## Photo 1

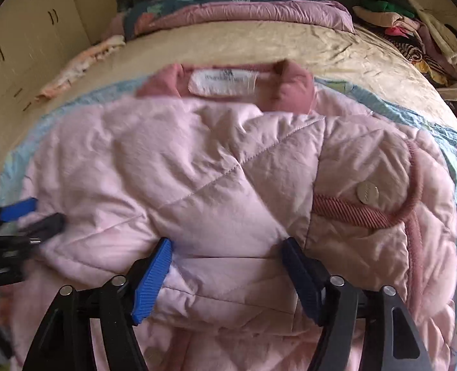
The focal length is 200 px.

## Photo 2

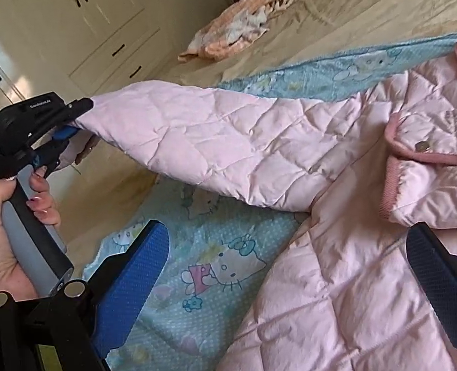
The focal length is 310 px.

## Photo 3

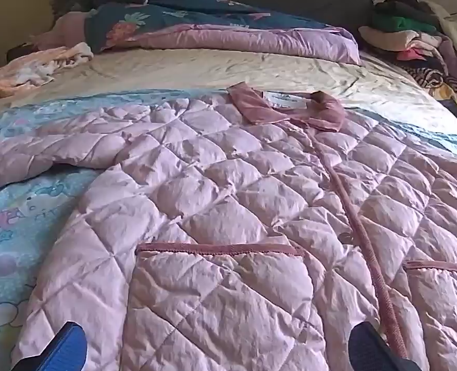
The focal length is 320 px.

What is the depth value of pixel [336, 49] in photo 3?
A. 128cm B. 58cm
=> A
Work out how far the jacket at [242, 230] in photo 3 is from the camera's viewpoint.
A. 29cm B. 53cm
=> A
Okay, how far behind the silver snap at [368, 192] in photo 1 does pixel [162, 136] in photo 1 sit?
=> 3cm
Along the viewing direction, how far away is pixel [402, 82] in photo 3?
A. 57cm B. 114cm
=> B
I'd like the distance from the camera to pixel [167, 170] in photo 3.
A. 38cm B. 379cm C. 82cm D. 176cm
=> A
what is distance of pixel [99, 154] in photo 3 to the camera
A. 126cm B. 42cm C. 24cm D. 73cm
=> B
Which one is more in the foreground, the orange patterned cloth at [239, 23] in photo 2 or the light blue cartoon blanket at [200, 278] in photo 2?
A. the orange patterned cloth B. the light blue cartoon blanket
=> B
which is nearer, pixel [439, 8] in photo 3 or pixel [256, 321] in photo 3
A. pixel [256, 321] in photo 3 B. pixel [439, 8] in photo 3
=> A
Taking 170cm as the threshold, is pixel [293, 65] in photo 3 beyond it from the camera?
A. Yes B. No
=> B
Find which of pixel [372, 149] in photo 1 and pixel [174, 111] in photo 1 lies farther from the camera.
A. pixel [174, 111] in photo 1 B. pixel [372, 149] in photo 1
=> A
